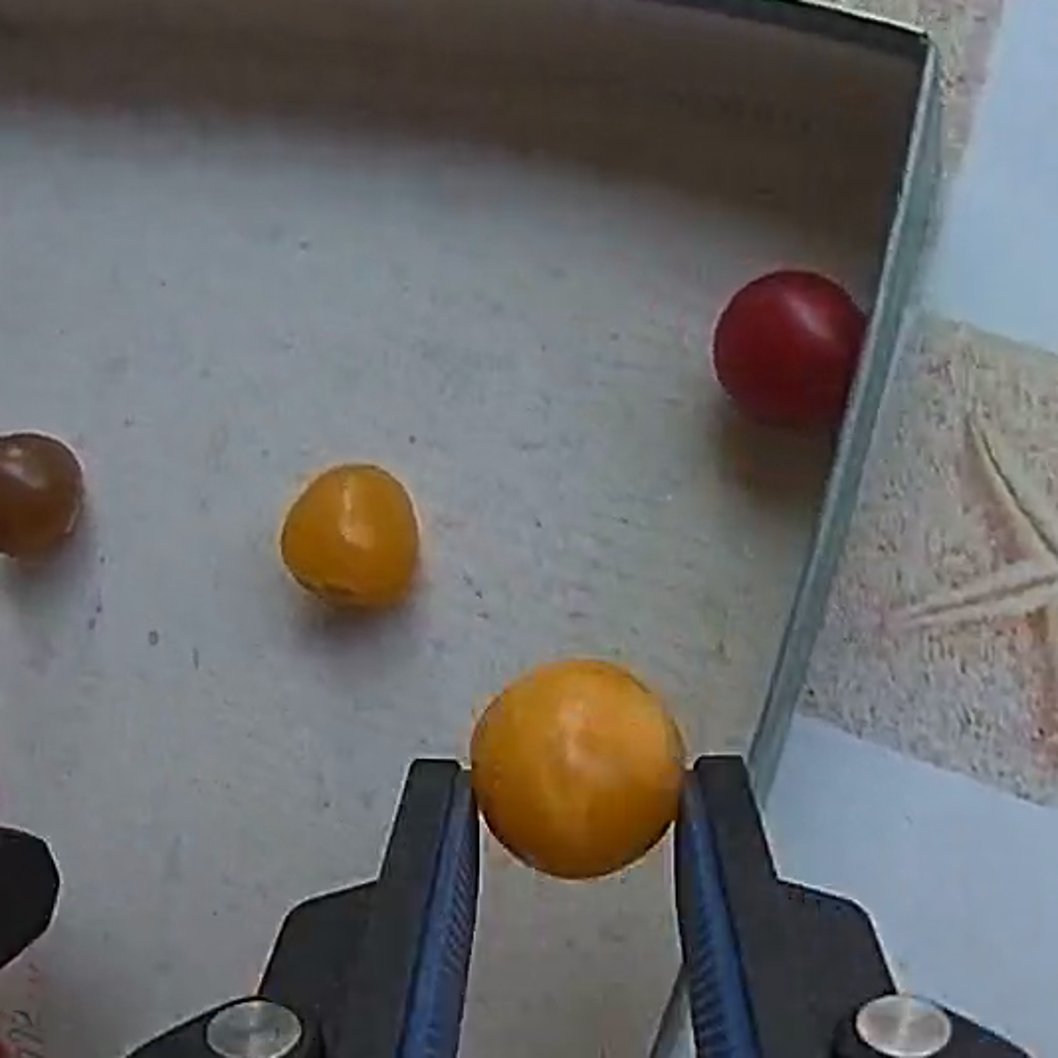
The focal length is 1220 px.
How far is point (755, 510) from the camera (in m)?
0.180
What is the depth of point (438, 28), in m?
0.192
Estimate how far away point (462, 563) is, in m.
0.193
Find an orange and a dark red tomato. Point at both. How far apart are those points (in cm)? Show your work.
Orange: pixel (571, 753), depth ~ 11.3 cm
Dark red tomato: pixel (791, 333), depth ~ 16.2 cm
Gap across the image ~ 5.5 cm
Depth gap = 16.2 - 11.3 = 4.9 cm
Distance = sqrt(gap across the image**2 + depth gap**2) = sqrt(5.5**2 + 4.9**2) = 7.4 cm
